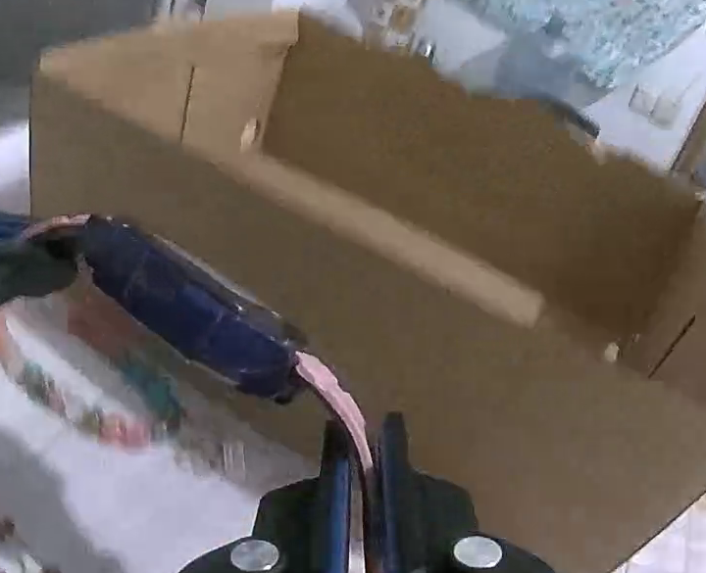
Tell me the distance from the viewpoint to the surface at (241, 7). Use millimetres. 1825 millimetres.
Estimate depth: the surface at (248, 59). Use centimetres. 38 centimetres.
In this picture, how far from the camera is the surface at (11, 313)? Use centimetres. 24 centimetres.
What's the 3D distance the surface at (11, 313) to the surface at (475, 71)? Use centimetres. 211 centimetres.
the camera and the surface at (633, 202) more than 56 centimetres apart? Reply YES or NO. NO.
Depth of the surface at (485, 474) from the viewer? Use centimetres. 21 centimetres.
